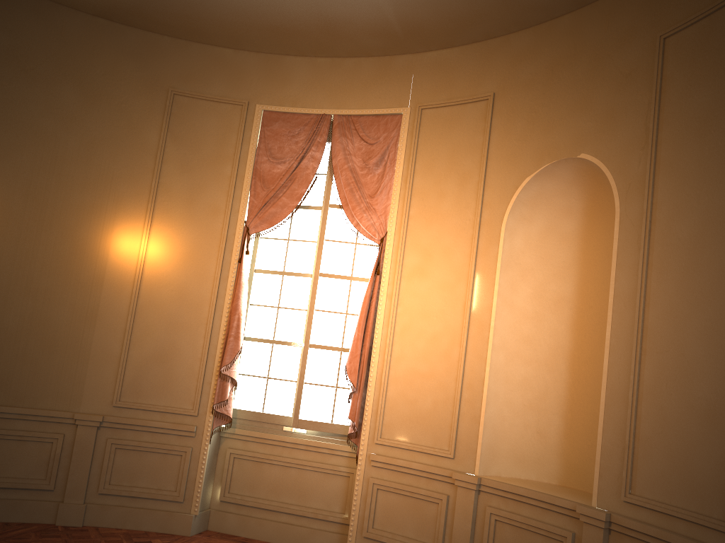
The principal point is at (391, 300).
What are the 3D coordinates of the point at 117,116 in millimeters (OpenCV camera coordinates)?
(-2380, -1600, 5447)

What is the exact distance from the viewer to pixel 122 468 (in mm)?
5204

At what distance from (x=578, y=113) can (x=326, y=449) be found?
3290 millimetres

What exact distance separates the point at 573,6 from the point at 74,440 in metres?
5.11

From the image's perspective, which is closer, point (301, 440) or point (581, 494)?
point (581, 494)

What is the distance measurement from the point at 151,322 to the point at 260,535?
80.2 inches

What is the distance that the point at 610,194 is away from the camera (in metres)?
4.38

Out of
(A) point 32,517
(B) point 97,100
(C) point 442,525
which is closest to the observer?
(C) point 442,525

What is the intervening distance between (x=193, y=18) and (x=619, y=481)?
4.83 metres

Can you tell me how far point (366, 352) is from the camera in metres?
5.04

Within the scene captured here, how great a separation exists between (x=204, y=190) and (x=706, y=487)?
445 centimetres

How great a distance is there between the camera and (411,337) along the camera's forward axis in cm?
494

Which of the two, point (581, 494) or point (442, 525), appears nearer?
point (581, 494)

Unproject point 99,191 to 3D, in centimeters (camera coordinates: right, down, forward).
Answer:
(-249, -93, 535)

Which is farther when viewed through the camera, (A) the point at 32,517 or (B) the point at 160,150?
(B) the point at 160,150

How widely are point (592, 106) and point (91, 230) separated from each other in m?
4.10

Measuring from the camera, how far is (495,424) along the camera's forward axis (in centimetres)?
452

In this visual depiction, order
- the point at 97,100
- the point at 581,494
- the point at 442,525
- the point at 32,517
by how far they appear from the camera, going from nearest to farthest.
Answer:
the point at 581,494
the point at 442,525
the point at 32,517
the point at 97,100

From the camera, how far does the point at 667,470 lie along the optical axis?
332 cm

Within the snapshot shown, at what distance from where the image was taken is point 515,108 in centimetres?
475

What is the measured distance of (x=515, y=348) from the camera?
463cm

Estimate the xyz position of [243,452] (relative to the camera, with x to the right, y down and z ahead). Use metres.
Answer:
(-1.29, 1.32, 5.45)

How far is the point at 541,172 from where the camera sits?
14.8 feet
